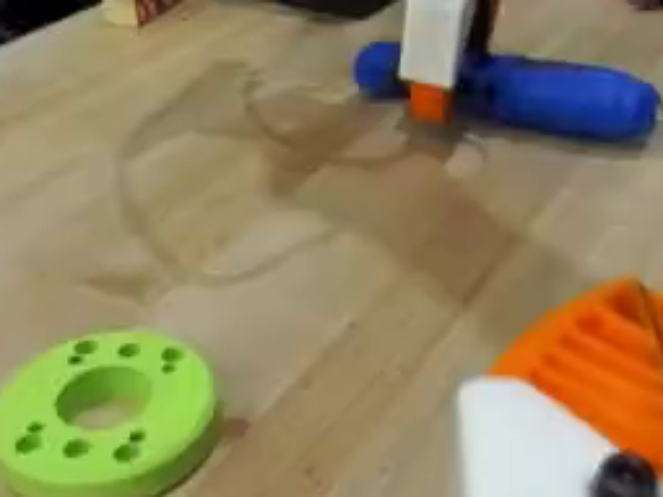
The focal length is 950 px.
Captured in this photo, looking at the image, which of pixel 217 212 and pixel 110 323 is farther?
pixel 217 212

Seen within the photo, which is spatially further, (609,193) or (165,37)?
(165,37)

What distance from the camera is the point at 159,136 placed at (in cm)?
62.2

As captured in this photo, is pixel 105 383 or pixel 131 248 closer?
pixel 105 383

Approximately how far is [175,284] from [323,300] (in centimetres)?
7.7

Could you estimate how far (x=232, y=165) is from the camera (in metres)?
0.590

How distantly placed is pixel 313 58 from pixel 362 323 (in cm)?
32.6

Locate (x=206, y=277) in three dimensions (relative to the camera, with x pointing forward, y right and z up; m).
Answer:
(0.490, -0.063, -0.015)

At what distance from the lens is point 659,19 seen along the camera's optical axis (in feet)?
2.574

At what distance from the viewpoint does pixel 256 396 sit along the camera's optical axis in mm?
415

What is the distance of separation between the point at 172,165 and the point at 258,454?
10.01 inches

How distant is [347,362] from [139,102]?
0.310 metres

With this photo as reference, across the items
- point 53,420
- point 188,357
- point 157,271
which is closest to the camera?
point 53,420

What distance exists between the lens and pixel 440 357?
431 mm

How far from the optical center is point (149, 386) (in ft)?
1.308

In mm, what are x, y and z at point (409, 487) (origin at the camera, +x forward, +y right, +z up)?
(369, 31, -94)

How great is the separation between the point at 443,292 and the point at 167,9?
45.2 cm

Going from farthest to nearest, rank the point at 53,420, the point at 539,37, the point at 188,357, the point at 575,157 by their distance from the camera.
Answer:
the point at 539,37, the point at 575,157, the point at 188,357, the point at 53,420

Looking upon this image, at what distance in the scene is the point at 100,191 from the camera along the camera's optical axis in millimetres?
567

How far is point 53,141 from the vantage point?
61.8cm

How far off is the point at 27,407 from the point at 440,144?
316 millimetres

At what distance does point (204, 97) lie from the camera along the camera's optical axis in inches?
26.39

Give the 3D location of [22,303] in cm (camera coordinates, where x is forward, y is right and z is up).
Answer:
(47.8, -15.0, -2.7)
